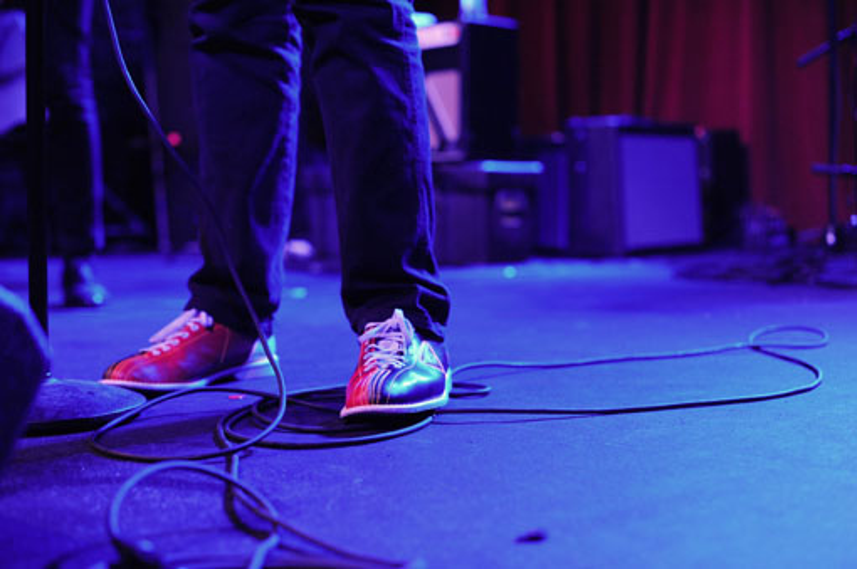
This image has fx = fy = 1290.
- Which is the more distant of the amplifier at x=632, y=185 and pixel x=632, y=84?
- Given the amplifier at x=632, y=185 and pixel x=632, y=84, the farther one from the lens is pixel x=632, y=84.
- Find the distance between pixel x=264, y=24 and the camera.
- In this image, the depth of pixel x=264, y=24 is roughly 224 centimetres.
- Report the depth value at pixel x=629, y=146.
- The distance between the camera and pixel x=629, y=146 comes out to 429 centimetres.
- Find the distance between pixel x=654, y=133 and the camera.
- From where the picture was taken, pixel x=654, y=133 is about 437 centimetres away.
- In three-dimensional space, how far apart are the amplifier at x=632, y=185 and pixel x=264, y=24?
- Taking depth into account, the amplifier at x=632, y=185 and pixel x=264, y=24 are 228 centimetres apart.
